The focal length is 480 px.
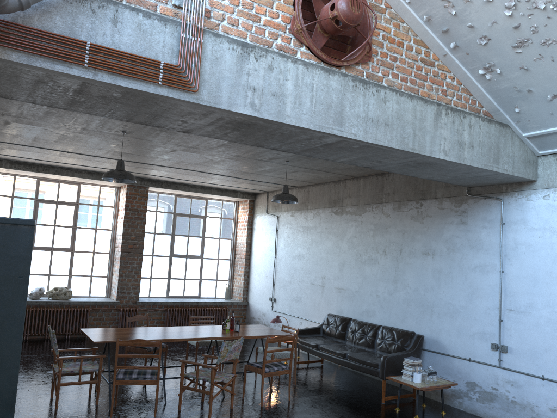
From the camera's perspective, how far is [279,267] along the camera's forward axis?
484 inches

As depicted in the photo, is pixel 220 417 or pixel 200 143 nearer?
pixel 220 417

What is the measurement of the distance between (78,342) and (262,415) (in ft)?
19.3

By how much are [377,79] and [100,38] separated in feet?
9.76

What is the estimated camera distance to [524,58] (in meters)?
5.39

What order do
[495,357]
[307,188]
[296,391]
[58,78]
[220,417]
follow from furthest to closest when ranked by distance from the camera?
[307,188]
[296,391]
[495,357]
[220,417]
[58,78]

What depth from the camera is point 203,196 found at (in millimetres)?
13552

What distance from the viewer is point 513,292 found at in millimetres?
6838

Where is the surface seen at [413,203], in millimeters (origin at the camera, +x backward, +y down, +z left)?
(-8638, -93, -2411)

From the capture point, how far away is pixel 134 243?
1205 centimetres

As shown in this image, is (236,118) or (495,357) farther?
(495,357)

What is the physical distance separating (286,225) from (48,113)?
267 inches

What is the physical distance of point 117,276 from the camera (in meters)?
11.9

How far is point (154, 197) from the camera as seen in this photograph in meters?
13.2

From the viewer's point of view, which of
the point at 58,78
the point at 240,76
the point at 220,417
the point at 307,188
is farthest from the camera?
the point at 307,188

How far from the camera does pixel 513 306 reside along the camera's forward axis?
268 inches

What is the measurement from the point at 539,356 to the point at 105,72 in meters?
6.30

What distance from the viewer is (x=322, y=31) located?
203 inches

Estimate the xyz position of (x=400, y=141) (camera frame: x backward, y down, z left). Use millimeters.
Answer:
(-5370, -748, -1360)

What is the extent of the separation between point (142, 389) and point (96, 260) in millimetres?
5707

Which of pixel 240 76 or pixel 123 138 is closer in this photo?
pixel 240 76

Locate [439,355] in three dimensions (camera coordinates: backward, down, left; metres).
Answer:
(-7.82, 2.37, -2.61)

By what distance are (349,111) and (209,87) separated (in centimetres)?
156
